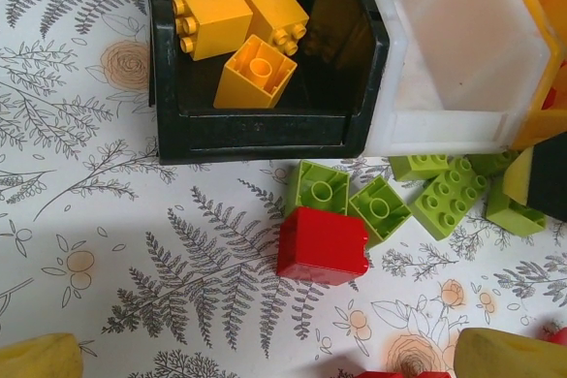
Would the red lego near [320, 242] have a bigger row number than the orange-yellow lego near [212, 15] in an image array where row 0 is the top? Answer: yes
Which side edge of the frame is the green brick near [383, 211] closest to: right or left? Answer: right
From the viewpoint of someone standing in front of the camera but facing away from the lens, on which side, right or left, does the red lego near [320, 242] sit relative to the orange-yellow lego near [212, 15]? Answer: right
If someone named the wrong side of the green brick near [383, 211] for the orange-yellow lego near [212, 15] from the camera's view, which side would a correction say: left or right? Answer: left
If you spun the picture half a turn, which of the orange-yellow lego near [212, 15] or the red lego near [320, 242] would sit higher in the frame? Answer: the red lego
